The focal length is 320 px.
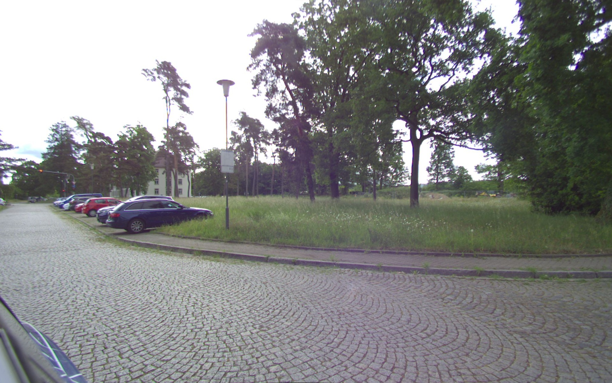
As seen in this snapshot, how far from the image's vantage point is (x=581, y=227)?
404 inches

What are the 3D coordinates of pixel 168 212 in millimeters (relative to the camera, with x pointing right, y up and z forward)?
(-6004, -966, 14360)

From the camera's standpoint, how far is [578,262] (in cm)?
705

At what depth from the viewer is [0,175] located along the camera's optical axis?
69.8m

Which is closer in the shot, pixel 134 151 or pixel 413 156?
pixel 413 156

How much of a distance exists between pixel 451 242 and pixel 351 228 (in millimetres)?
2674

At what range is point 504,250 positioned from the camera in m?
7.73

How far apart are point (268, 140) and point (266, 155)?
19.1 ft

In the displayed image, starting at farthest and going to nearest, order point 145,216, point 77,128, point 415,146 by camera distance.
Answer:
point 77,128, point 415,146, point 145,216

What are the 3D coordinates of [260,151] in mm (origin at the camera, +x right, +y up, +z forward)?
(-9872, 9193, 77101)

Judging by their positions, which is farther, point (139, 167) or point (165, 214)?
point (139, 167)

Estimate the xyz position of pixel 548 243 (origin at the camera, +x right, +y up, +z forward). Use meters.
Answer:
(6.55, -1.37, 8.45)

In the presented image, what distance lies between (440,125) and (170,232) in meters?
19.3

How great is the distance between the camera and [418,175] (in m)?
23.4

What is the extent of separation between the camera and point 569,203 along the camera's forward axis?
17.5 m

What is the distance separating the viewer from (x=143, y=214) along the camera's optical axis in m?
13.7

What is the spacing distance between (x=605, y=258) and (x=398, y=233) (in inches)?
181

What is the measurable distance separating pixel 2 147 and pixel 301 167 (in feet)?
247

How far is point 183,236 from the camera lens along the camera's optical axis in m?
11.5

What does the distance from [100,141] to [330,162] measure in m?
50.0

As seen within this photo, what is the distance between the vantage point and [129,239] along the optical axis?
1160 cm

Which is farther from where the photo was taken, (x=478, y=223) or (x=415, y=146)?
(x=415, y=146)

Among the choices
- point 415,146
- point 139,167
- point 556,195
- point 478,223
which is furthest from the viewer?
point 139,167
